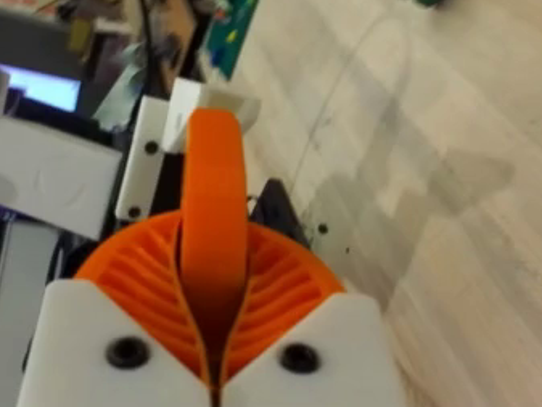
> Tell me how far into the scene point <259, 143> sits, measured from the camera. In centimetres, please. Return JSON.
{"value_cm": 66.1}
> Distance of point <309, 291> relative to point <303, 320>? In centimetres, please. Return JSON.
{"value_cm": 1.3}
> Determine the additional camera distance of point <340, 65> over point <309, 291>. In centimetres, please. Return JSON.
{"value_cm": 39.1}
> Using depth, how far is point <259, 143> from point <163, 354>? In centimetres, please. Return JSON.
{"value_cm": 56.0}
